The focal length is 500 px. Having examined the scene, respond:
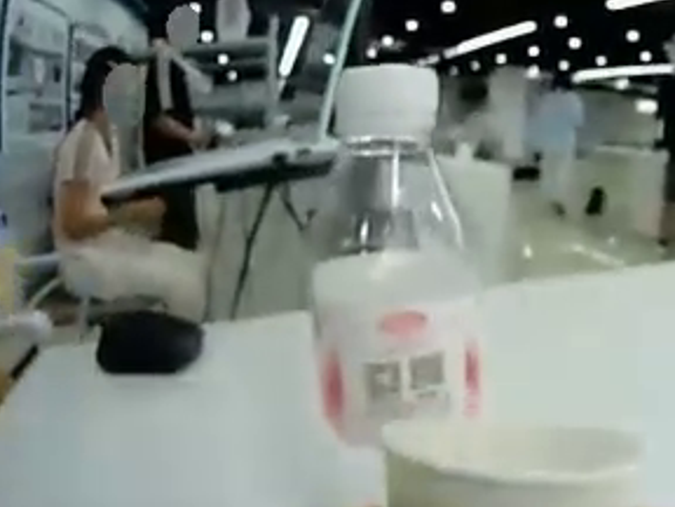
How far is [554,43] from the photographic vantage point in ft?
14.513

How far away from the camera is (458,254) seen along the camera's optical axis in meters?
0.149

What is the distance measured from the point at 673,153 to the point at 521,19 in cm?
247.5

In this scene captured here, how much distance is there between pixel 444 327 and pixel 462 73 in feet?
16.701

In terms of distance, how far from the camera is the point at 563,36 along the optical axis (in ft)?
14.381

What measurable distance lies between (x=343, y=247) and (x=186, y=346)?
0.253 metres

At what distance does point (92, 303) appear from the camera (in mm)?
1427

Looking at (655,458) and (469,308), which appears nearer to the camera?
(469,308)

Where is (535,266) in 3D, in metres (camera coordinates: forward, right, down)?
(3.112, 1.306, 0.077)

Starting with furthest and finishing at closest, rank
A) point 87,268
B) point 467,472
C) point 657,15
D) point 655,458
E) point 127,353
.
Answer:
point 657,15
point 87,268
point 127,353
point 655,458
point 467,472

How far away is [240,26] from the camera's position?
172.27 inches

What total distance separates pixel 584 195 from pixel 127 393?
4833 millimetres

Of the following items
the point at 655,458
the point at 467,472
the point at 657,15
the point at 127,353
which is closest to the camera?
the point at 467,472

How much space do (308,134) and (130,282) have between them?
3.691ft

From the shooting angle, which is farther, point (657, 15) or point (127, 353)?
point (657, 15)

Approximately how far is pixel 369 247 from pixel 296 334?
272 mm

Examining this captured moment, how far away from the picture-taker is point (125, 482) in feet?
0.761

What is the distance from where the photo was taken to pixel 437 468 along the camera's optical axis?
0.082 m

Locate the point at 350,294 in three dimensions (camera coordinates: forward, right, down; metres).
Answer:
(0.144, 0.004, 0.012)

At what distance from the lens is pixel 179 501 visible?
0.216 m

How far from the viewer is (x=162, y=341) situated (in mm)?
358

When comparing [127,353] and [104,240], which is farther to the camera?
[104,240]

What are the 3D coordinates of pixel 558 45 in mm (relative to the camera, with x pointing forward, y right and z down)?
(4417, 2096, -2192)
